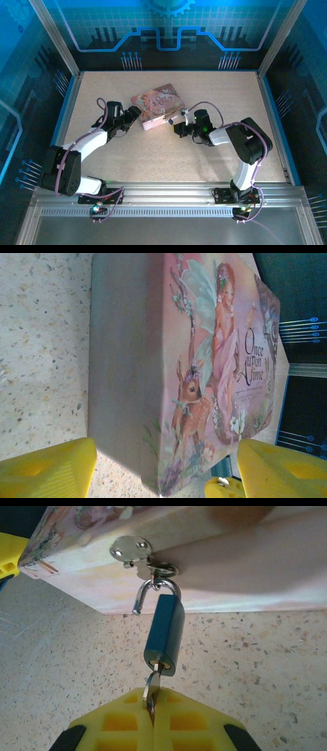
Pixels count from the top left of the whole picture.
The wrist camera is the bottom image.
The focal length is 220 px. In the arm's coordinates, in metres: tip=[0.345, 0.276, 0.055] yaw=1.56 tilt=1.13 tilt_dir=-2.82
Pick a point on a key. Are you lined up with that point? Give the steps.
Key: at (151, 687)
Where the gripper would land if lowered straight down: (200, 715)
Error right in the image ≈ 0.009 m, after correcting for the viewing angle (in raw pixels, the point is left of the landing spot)
Error up in the image ≈ 0.001 m
Image right, in the arm's axes = (cos(yaw), sin(yaw)) = (cos(1.56), sin(1.56)) = (0.011, 1.000)
Image up, in the arm's axes = (-sin(yaw), cos(yaw)) = (-1.000, 0.011)
Move = error right × image right + error up × image up = 0.009 × (0.011, 1.000) + 0.001 × (-1.000, 0.011) = (-0.001, 0.009) m
Goal = tip + move = (0.345, 0.276) + (-0.001, 0.009) = (0.344, 0.285) m
Distance to move = √((-0.001)² + 0.009²) = 0.009 m
Lined up (within 0.02 m)? 0.009 < 0.02, so yes
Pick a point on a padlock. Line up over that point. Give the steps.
Padlock: at (164, 633)
Where the gripper would land if lowered straight down: (200, 715)
Error right in the image ≈ 0.018 m, after correcting for the viewing angle (in raw pixels, the point is left of the landing spot)
Error up in the image ≈ 0.018 m
Image right, in the arm's axes = (cos(yaw), sin(yaw)) = (cos(1.56), sin(1.56)) = (0.011, 1.000)
Image up, in the arm's axes = (-sin(yaw), cos(yaw)) = (-1.000, 0.011)
Move = error right × image right + error up × image up = 0.018 × (0.011, 1.000) + 0.018 × (-1.000, 0.011) = (-0.018, 0.018) m
Goal = tip + move = (0.345, 0.276) + (-0.018, 0.018) = (0.327, 0.294) m
Distance to move = √((-0.018)² + 0.018²) = 0.025 m
Lined up before the move (within 0.02 m)? 0.025 ≥ 0.02, so no
